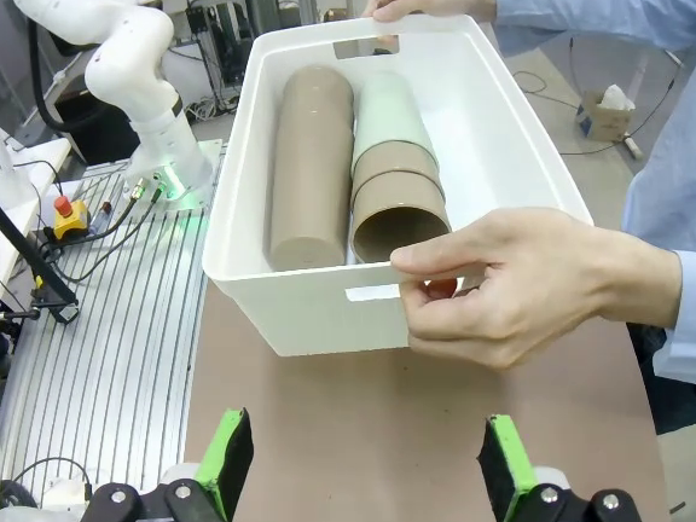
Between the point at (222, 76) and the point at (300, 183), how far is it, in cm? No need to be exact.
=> Approximately 250 cm.
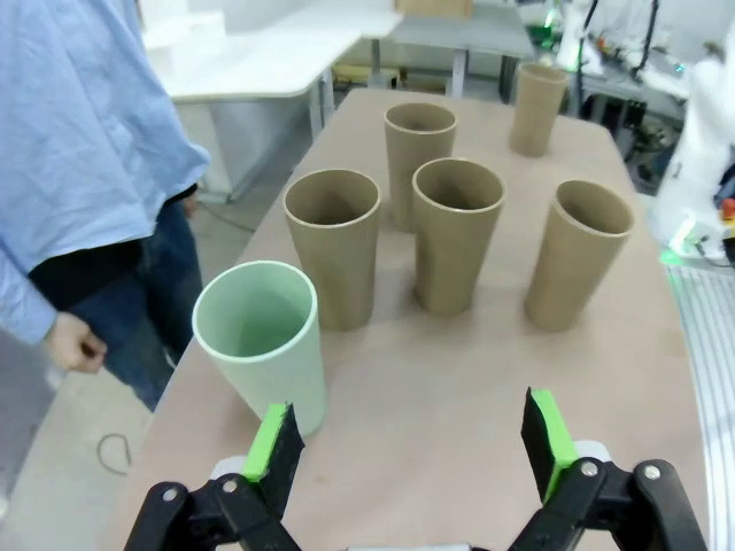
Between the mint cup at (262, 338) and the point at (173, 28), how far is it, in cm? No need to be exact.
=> Approximately 125 cm.
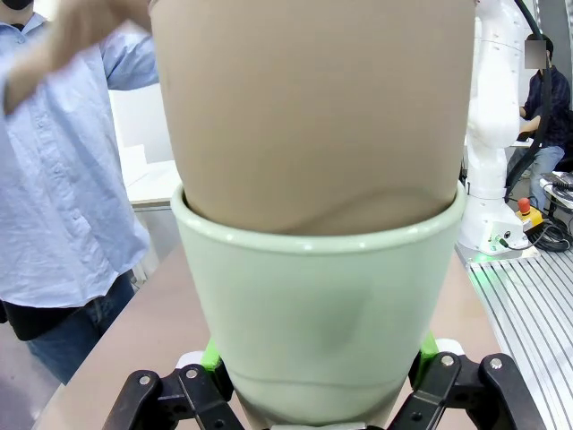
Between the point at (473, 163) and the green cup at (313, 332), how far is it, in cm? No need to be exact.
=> Approximately 83 cm.
